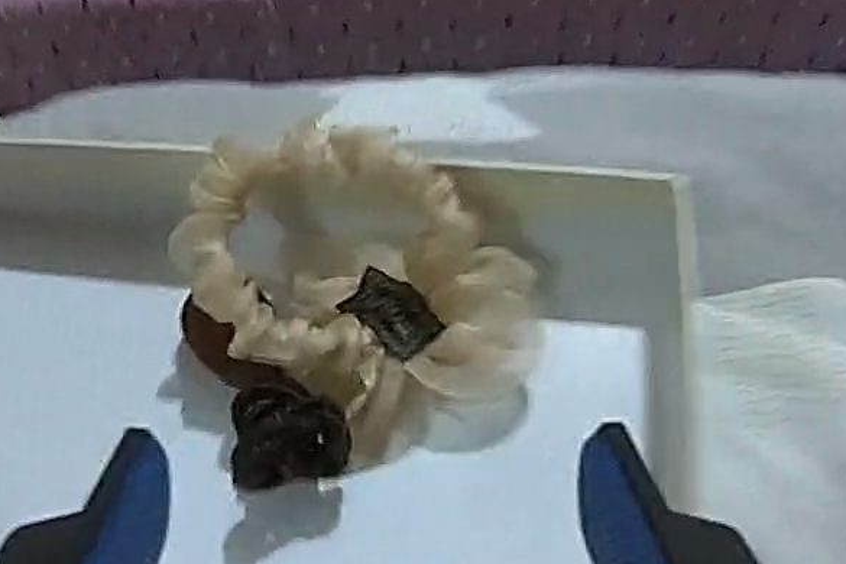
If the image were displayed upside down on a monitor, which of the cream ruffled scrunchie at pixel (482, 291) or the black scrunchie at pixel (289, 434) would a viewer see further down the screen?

The cream ruffled scrunchie

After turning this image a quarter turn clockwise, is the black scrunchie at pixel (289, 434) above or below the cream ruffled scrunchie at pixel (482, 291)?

Above

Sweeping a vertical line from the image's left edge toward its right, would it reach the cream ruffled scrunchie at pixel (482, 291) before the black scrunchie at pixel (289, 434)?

No

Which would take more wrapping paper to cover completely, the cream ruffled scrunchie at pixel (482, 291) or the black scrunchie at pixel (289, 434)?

The cream ruffled scrunchie

